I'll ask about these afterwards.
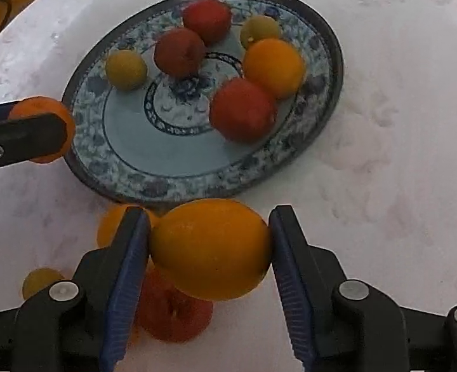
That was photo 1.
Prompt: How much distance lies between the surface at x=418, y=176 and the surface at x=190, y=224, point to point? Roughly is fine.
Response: 5 in

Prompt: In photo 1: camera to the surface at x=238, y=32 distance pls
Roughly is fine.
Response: 10 in

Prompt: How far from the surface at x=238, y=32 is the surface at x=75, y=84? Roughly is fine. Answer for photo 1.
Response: 5 in

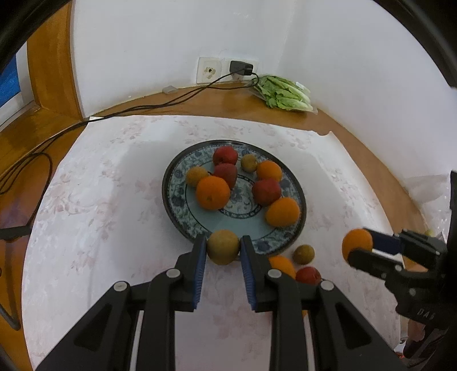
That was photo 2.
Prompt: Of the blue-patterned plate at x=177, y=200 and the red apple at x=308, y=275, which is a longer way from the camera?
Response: the blue-patterned plate

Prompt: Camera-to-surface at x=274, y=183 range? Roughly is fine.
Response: 8 in

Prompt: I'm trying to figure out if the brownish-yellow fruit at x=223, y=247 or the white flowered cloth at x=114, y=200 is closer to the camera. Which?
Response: the brownish-yellow fruit

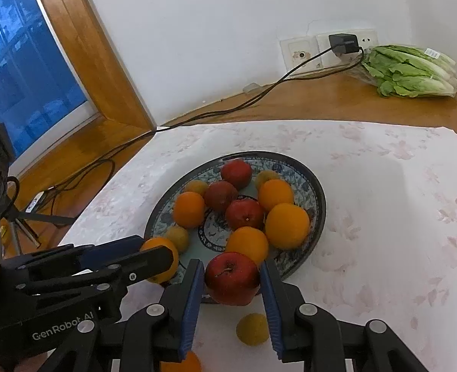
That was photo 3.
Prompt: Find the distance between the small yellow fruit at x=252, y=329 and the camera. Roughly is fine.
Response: 5 in

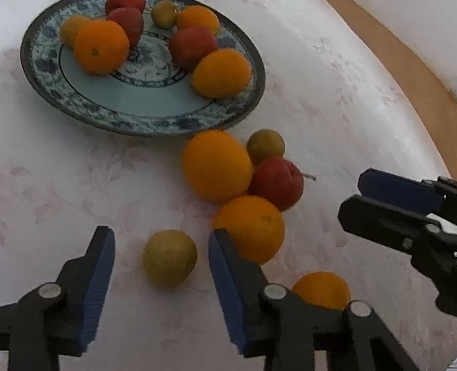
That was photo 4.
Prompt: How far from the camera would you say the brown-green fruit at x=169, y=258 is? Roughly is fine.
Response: 5 in

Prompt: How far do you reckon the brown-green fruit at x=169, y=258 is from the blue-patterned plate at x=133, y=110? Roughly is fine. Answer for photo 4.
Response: 4 in

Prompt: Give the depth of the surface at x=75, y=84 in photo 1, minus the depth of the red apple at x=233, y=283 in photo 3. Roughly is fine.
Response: 5 in

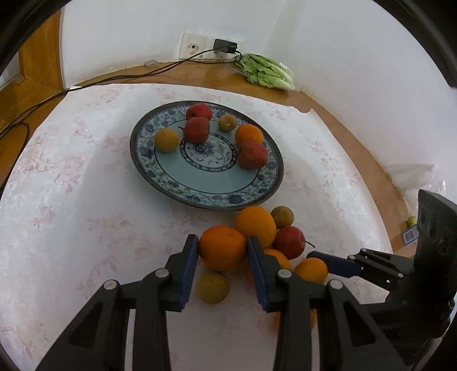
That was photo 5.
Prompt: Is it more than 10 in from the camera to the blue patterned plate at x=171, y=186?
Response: no

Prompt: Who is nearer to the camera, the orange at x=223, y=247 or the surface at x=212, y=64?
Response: the orange at x=223, y=247

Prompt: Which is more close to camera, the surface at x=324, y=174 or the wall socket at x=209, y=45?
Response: the surface at x=324, y=174

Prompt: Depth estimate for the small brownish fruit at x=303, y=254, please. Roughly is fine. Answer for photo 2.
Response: 6 in

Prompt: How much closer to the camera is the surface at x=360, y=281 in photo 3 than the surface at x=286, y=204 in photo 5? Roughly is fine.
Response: 2 in

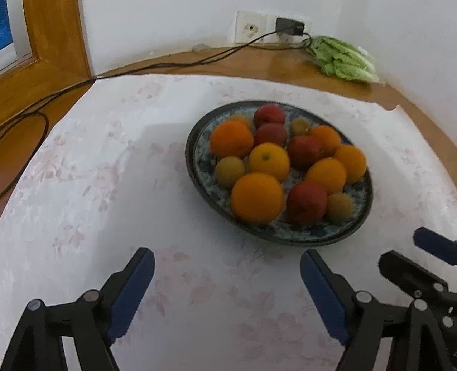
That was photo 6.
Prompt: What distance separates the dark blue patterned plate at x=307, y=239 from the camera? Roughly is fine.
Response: 6 in

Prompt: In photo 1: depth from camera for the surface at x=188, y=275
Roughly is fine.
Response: 4 in

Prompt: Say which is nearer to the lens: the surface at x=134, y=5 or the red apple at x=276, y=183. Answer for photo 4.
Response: the red apple at x=276, y=183

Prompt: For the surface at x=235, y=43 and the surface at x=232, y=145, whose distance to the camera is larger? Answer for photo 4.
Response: the surface at x=235, y=43

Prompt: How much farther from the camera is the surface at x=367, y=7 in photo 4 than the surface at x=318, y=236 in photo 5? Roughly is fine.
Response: 14 in

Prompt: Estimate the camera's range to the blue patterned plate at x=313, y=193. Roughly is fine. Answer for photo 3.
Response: 8 in

